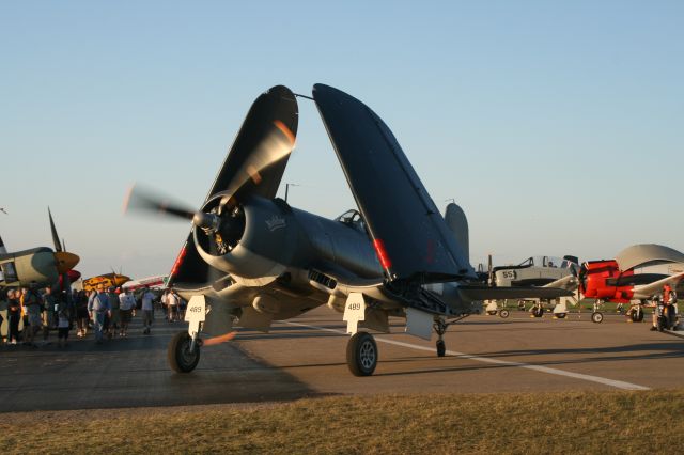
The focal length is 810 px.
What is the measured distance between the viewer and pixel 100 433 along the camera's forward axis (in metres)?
8.35

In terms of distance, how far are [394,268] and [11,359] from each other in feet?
34.9

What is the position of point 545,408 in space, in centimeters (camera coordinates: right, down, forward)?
(241, 215, 965)

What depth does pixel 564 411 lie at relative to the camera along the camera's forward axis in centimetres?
942

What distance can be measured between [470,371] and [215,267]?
5348mm

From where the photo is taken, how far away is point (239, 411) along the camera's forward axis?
9.74 m

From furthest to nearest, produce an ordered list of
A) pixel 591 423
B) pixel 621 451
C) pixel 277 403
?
pixel 277 403
pixel 591 423
pixel 621 451

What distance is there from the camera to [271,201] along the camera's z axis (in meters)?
15.3

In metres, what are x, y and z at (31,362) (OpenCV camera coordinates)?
(-7.20, 3.14, 18.89)

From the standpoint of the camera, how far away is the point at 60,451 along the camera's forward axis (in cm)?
739

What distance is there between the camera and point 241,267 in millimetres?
14586

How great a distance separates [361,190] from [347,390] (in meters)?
3.83

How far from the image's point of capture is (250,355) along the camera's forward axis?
20.1 m

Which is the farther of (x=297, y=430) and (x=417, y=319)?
(x=417, y=319)

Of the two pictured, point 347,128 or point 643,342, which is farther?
point 643,342

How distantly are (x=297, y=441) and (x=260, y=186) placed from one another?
9090 mm

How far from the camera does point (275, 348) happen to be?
22.3 metres

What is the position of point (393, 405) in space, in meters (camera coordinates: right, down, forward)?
(0.64, 2.20, 10.05)

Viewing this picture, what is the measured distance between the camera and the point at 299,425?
8.62 metres

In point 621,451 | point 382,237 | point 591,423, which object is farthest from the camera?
point 382,237

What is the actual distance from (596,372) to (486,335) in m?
13.1

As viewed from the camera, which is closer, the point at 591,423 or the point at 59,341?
the point at 591,423

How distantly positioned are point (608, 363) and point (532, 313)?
30.7 m
